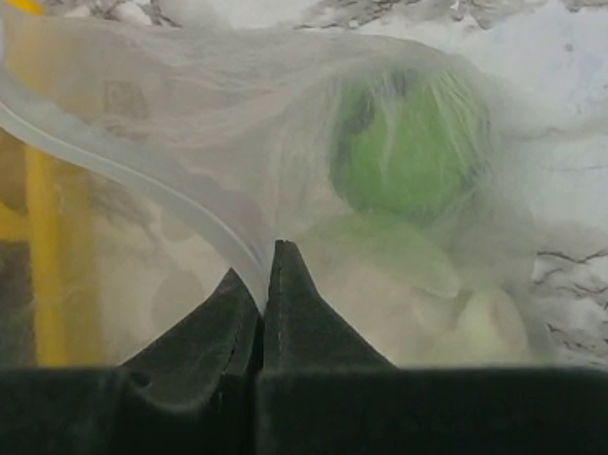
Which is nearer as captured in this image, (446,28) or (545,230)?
(545,230)

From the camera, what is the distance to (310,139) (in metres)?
0.325

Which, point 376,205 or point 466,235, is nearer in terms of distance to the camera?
point 376,205

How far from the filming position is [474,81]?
353 millimetres

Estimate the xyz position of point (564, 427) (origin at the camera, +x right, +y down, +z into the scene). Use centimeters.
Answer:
(1.3, 1.0, 3.3)

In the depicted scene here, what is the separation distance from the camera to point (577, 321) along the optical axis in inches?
13.03

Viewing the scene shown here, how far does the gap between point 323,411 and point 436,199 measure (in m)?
0.279

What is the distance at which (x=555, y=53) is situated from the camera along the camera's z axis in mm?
338

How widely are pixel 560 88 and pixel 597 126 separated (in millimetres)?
27

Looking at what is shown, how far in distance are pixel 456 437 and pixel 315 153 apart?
0.296m

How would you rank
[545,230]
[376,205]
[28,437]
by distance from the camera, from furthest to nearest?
[545,230]
[376,205]
[28,437]

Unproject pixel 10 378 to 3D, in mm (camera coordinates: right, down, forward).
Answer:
(-15, 8, 35)

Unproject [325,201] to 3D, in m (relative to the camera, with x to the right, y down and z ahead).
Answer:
(0.011, -0.014, 0.322)

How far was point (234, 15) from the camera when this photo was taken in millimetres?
408

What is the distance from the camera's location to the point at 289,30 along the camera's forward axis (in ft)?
1.291

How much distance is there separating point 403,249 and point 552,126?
0.371 ft

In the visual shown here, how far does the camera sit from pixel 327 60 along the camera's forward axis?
0.365 m

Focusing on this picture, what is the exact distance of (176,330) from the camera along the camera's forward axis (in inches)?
3.73

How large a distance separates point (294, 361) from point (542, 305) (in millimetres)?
285

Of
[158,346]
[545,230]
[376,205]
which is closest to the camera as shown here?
[158,346]

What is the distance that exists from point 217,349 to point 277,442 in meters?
0.054

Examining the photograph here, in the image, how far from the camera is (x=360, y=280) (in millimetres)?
287

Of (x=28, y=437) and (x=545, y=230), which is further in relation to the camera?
(x=545, y=230)
